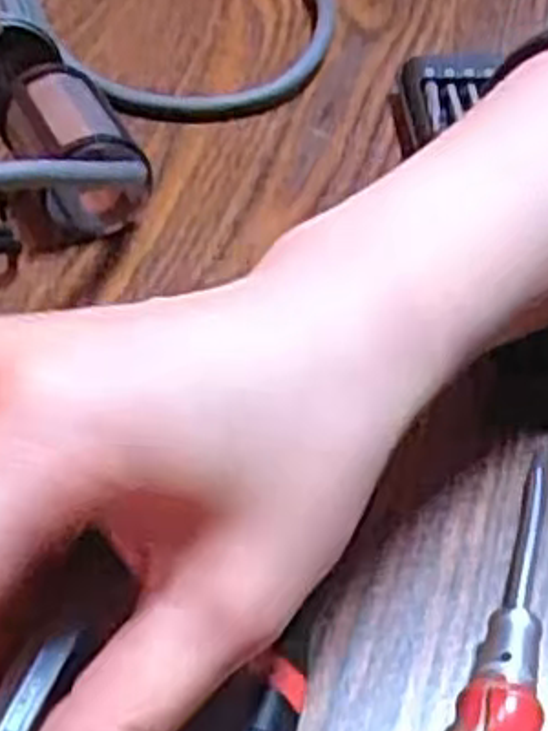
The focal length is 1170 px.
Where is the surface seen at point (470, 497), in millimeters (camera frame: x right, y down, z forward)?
(50, 34, 295)

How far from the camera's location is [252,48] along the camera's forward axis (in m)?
0.43

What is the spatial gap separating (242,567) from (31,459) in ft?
0.14

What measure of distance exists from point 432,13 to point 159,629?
0.33 metres

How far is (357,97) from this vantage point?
40.7 cm

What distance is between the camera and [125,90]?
15.79 inches

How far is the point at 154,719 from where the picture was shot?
187 millimetres

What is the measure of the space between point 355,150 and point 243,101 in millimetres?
43

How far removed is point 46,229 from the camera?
1.130 feet

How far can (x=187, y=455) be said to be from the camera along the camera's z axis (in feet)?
0.60

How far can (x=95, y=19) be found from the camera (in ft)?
1.44

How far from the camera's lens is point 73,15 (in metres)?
0.44

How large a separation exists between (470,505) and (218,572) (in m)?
0.12

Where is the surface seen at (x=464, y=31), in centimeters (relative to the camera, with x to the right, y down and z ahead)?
(7.3, -12.7, 44.4)

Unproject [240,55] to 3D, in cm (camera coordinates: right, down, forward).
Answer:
(-1.2, -11.1, 42.2)

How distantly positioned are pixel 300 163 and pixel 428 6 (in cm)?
11.6

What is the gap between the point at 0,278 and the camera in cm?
34.4
